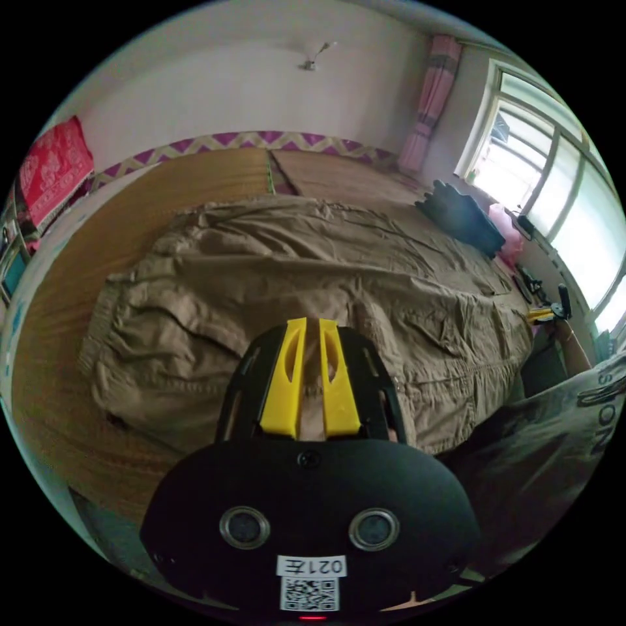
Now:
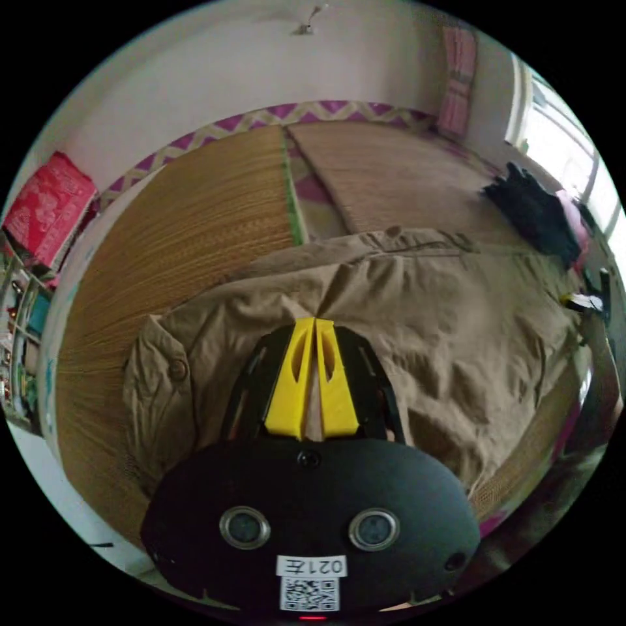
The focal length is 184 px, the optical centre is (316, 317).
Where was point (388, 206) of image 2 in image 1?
[334, 203]
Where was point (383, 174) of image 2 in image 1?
[336, 187]
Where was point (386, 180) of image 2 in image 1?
[337, 191]
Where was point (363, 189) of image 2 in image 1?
[320, 193]
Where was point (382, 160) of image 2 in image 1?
[338, 180]
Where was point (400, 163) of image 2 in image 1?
[351, 183]
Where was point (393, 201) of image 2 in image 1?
[339, 201]
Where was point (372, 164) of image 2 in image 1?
[329, 181]
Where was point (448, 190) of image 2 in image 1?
[384, 201]
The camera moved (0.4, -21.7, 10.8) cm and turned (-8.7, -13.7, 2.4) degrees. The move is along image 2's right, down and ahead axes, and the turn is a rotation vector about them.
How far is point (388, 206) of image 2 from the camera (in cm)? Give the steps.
Match in image 1: (334, 203)
Lens distortion: too large to triangulate
Depth by eye ≈ 34.2 cm
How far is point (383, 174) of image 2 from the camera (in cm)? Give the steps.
Match in image 1: (336, 187)
Lens distortion: too large to triangulate
Depth by eye ≈ 42.2 cm
